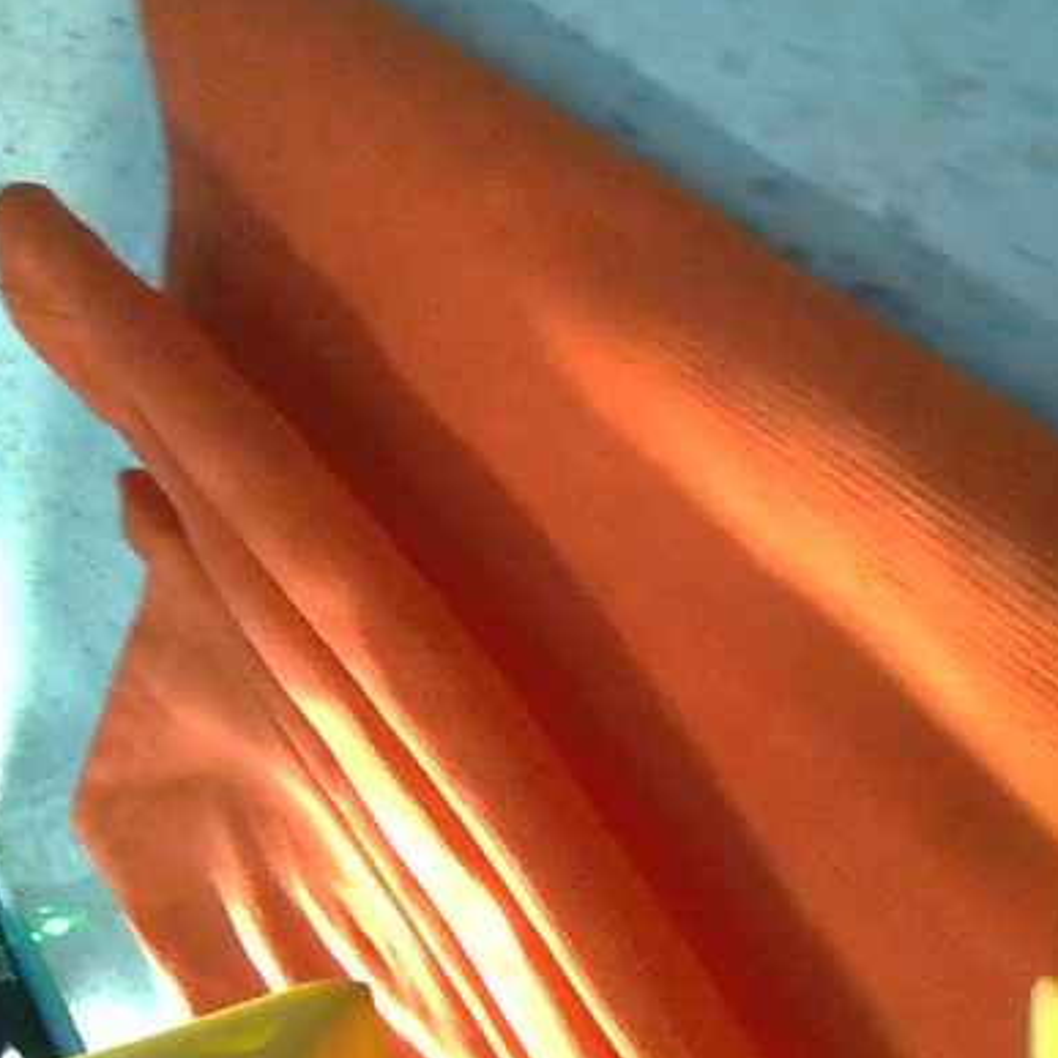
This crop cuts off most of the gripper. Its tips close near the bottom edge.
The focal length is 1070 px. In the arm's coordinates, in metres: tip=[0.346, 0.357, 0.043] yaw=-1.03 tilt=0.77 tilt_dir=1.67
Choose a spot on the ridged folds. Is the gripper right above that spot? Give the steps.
Ridged folds: pixel (414, 703)
Where the gripper would land: (860, 938)
Gap right in the picture ≈ -0.052 m
Gap up in the picture ≈ 0.021 m
Picture right, in the arm's axes = (cos(yaw), sin(yaw)) = (cos(-1.03), sin(-1.03)) = (0.515, -0.857)
Picture up, in the arm's axes = (-sin(yaw), cos(yaw)) = (0.857, 0.515)
Move = gap right × picture right + gap up × picture up = -0.052 × (0.515, -0.857) + 0.021 × (0.857, 0.515) = (-0.009, 0.055) m
New position = tip + move = (0.346, 0.357) + (-0.009, 0.055) = (0.337, 0.412) m
Length of the move = √((-0.009)² + 0.055²) = 0.056 m
Lined up (within 0.02 m)? 0.056 ≥ 0.02, so no
